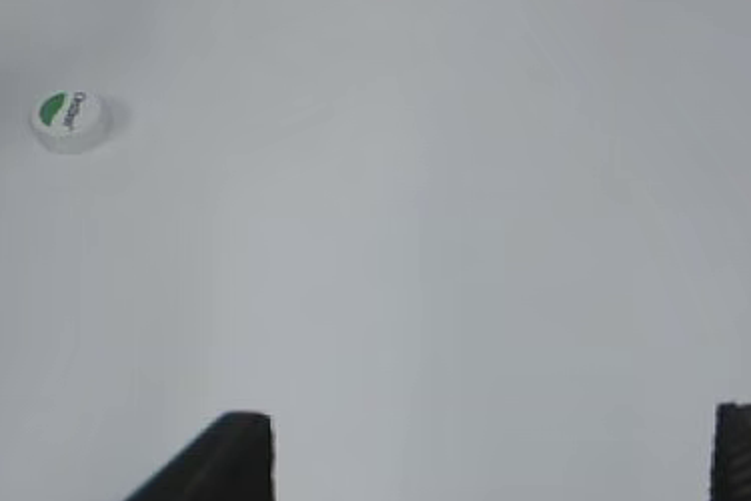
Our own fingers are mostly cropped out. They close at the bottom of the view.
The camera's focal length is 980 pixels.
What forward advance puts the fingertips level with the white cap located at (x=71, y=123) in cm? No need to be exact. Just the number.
34
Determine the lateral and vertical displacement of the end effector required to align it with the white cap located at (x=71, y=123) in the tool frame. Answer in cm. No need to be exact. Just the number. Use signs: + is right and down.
-19, 5
